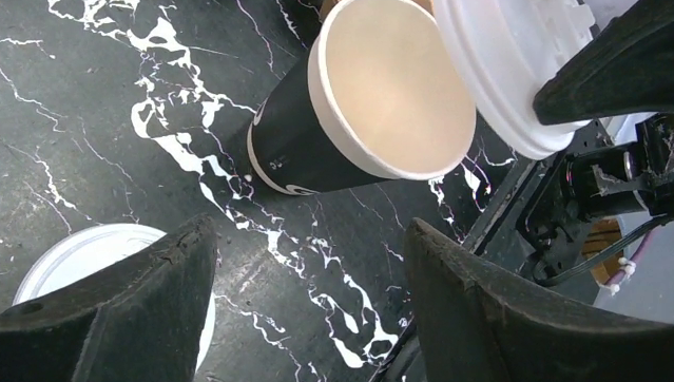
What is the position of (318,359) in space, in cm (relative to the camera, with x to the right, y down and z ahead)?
(-1.2, 9.9, 27.2)

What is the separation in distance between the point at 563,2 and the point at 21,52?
24.9cm

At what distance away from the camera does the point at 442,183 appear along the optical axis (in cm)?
36.1

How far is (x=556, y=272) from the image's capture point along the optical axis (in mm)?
399

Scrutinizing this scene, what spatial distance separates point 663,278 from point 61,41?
616mm

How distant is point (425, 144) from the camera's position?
21.4 centimetres

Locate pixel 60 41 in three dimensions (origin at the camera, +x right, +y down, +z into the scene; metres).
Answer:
(-0.143, -0.077, 0.225)

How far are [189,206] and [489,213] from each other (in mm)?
249

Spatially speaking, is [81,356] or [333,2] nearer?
[81,356]

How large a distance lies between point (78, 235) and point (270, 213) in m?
0.104

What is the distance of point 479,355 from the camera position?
0.082 meters

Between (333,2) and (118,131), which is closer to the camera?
(118,131)

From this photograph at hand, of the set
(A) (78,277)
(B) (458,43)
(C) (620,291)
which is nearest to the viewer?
(B) (458,43)

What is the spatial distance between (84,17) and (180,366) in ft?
0.685

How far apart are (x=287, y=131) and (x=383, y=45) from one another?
63 millimetres

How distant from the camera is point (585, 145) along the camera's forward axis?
18.73 inches

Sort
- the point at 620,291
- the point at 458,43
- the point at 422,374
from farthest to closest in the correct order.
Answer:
the point at 620,291 > the point at 422,374 > the point at 458,43

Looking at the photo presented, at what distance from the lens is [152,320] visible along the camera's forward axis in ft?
0.294

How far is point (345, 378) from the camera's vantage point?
0.280 metres

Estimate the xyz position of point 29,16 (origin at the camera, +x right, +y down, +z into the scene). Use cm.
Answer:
(-15.7, -8.9, 21.9)

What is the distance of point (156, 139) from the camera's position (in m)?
0.244

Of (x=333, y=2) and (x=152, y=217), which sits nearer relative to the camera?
(x=152, y=217)

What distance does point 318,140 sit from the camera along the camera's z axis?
198 millimetres
